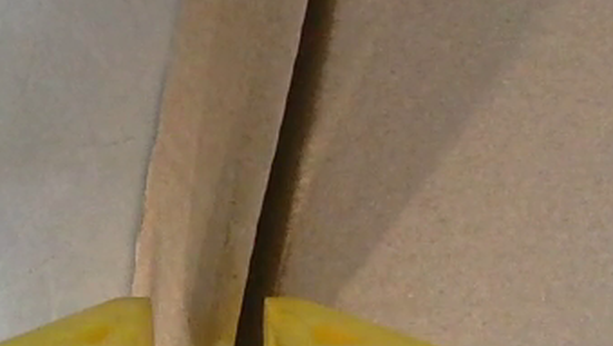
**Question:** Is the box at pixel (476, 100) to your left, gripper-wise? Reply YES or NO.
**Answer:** NO.

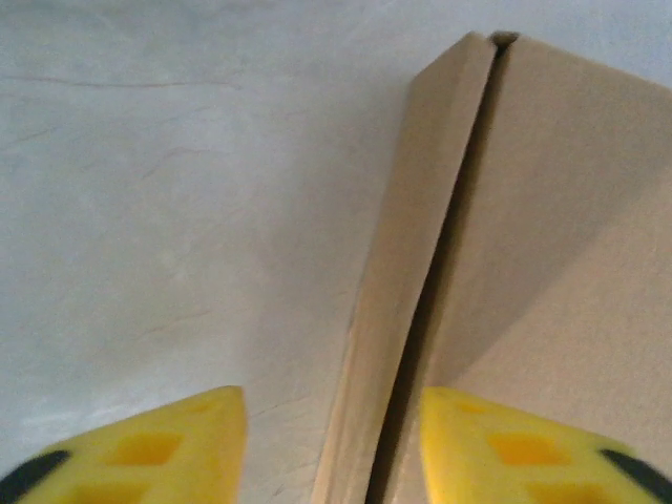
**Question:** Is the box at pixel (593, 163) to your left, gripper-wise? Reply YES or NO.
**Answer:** NO.

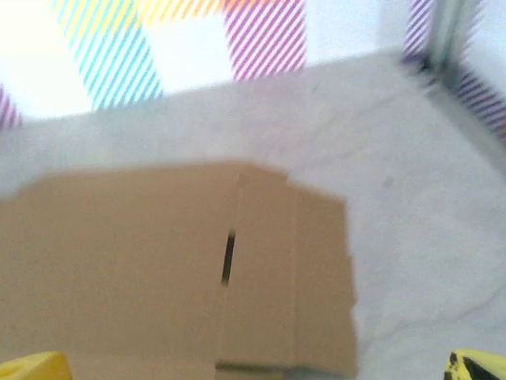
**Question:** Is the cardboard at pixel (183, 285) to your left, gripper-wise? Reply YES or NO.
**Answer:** YES.

